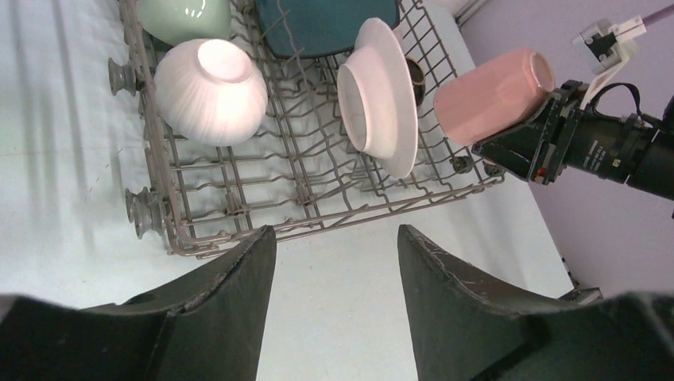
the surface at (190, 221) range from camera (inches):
12.9
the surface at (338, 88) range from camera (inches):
16.0
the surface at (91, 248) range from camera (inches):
11.1
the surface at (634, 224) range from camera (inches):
25.8
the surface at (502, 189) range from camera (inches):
26.1
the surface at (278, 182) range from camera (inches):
15.7
